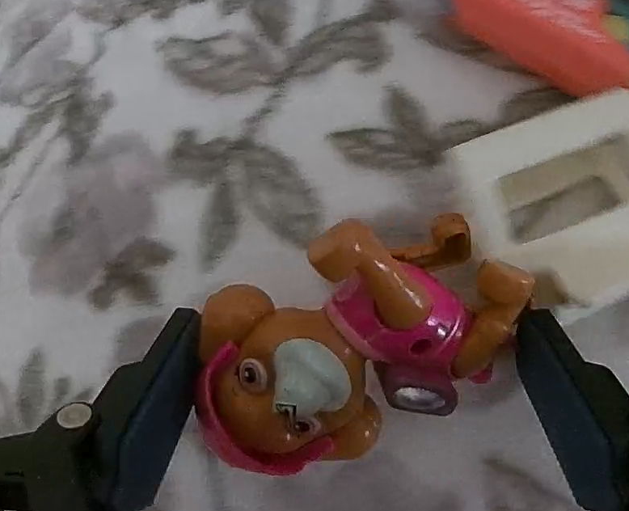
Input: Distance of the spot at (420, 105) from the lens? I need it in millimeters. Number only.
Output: 146
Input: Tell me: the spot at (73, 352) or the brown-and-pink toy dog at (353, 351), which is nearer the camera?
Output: brown-and-pink toy dog at (353, 351)
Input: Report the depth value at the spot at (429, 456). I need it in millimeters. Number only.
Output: 122
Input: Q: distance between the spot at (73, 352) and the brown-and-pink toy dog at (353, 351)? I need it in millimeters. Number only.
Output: 114
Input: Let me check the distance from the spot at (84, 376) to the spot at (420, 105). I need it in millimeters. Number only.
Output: 146
